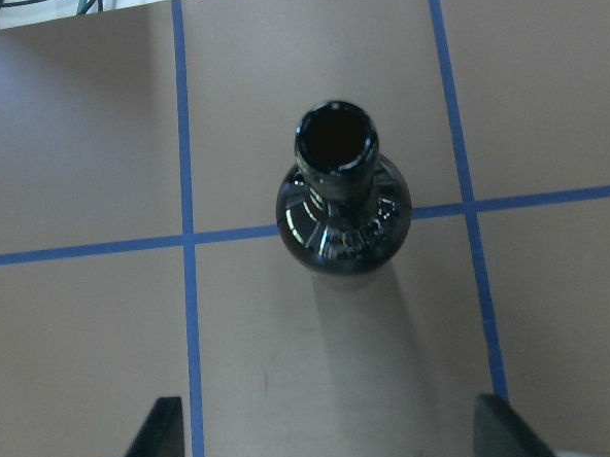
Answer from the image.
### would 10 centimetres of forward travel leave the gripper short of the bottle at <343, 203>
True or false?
false

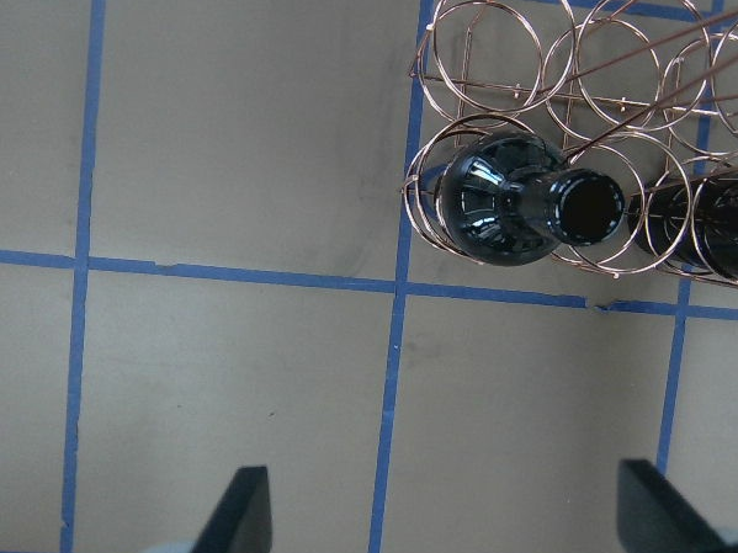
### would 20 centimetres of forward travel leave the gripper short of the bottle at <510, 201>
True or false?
false

